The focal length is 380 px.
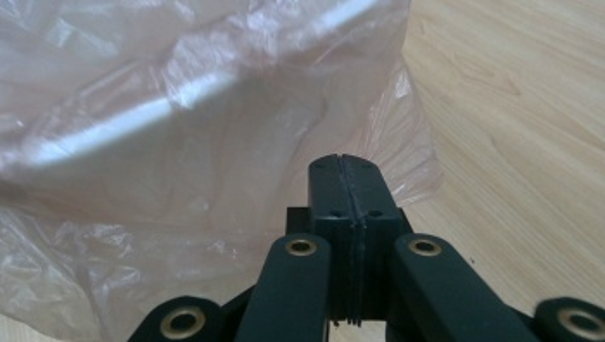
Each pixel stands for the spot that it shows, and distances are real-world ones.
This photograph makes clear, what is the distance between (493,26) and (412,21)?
70 mm

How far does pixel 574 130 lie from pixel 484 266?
0.415ft

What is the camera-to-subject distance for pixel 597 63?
0.286m

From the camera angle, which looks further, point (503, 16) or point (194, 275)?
point (503, 16)

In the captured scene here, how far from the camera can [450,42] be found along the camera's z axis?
316 millimetres

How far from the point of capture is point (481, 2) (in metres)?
0.344

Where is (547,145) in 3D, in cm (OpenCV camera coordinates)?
(16.3, -1.7, 24.7)

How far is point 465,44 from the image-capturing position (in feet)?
1.024

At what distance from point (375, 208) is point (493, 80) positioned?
9.94 inches

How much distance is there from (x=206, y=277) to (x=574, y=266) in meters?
0.201

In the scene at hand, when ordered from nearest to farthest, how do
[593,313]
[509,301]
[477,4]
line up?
[593,313] < [509,301] < [477,4]

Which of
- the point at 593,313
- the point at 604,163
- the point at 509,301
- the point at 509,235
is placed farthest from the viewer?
the point at 604,163

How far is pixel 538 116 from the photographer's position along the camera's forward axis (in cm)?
26.1

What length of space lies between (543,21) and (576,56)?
48 millimetres

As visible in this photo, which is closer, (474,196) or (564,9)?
(474,196)

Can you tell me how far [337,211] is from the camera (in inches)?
3.32

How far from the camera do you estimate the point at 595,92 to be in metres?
0.270

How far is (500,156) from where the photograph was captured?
24.6 centimetres

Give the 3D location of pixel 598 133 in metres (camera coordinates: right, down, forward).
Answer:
(0.200, -0.025, 0.248)

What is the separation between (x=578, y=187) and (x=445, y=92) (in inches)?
4.25

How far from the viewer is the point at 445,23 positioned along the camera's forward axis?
0.331 meters

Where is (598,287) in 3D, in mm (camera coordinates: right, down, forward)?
(154, 61, 193)

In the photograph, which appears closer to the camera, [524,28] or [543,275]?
[543,275]
